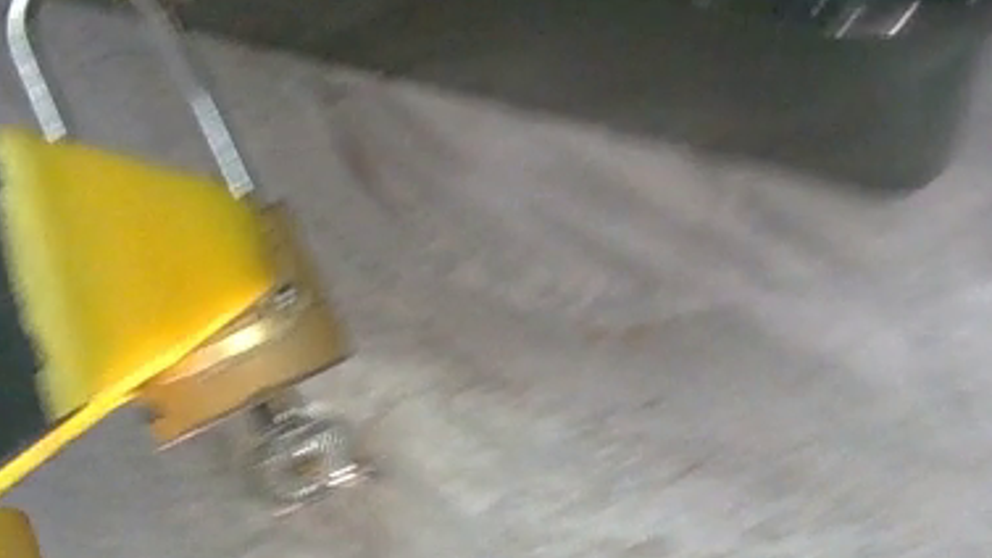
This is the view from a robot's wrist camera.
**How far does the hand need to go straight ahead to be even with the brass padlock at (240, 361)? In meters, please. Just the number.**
0.050

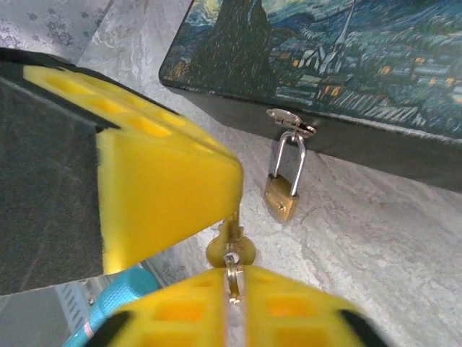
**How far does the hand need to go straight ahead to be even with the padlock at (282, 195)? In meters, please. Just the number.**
0.112

